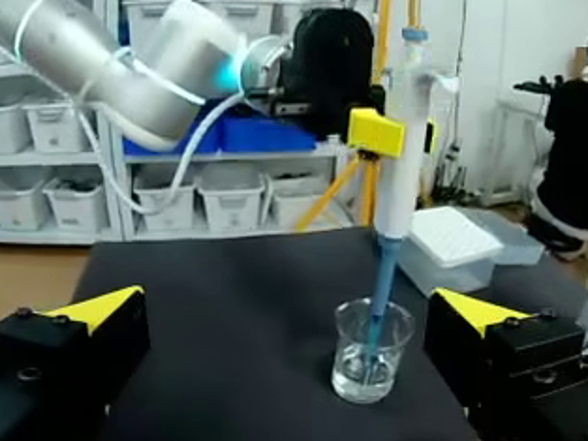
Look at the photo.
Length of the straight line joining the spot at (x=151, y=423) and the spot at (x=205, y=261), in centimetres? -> 26.9
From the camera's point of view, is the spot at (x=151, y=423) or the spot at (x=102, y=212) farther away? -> spot at (x=102, y=212)
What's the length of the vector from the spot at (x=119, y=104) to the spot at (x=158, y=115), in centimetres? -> 4.8
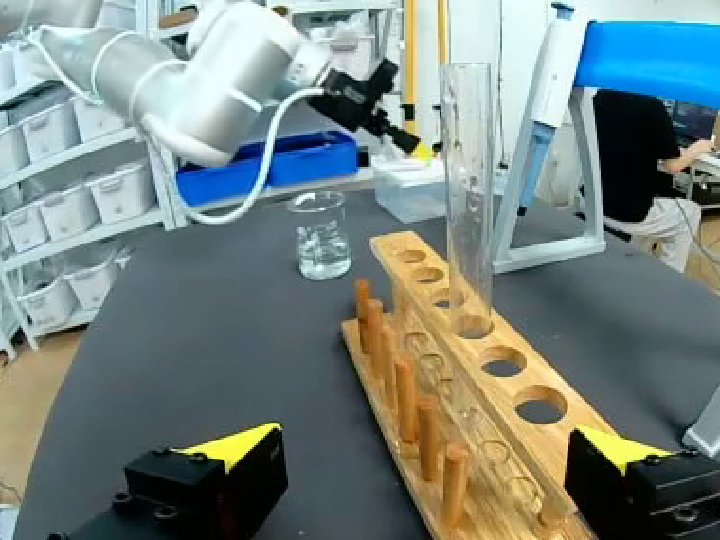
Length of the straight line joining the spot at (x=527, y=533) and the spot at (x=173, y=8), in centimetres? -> 248.1
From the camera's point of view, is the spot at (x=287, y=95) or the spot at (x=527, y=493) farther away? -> spot at (x=287, y=95)
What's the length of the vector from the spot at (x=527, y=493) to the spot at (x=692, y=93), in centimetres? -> 27.5
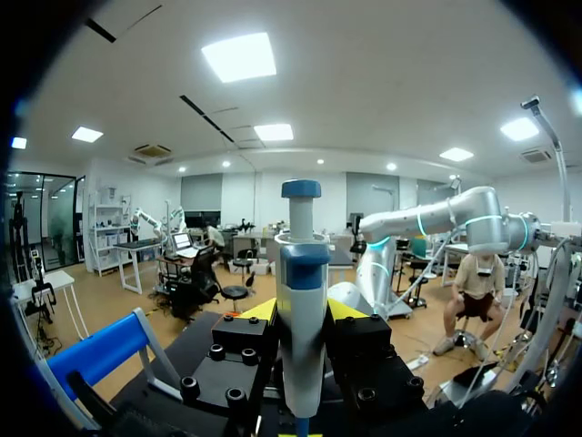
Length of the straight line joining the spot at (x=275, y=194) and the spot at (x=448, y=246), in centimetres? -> 432.0
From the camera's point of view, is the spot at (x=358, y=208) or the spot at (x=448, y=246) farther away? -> spot at (x=358, y=208)
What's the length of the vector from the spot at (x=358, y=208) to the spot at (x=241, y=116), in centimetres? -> 397.8
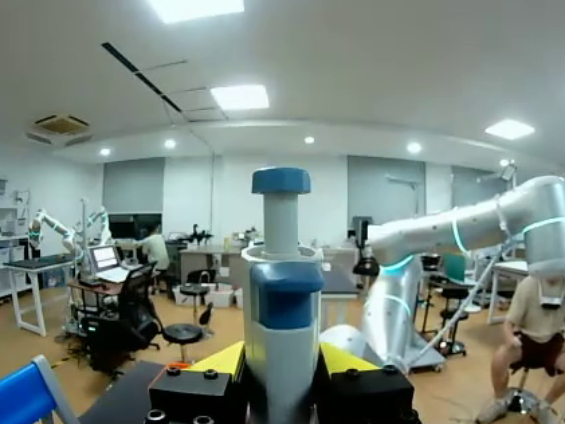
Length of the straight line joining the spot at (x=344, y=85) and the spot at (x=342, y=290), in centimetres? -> 212.0
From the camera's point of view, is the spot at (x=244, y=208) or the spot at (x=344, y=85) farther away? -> spot at (x=244, y=208)
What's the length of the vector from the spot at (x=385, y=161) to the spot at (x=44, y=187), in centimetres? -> 647.2
